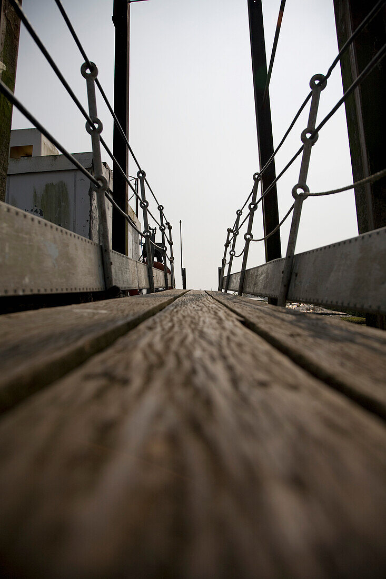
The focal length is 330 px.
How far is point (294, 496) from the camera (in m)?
0.348
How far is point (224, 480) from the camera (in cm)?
35.3
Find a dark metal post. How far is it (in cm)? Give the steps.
Location: (302, 183)
Endpoints: (281, 305), (319, 74)
Apparent span = sqrt((319 - 281)**2 + (305 - 74)**2) = 234 px
True span ~ 103.0 cm
Distance from the camera = focal length * true span / apparent span = 330 * 103.0 / 234 = 145.3 cm
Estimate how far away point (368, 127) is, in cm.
175.0
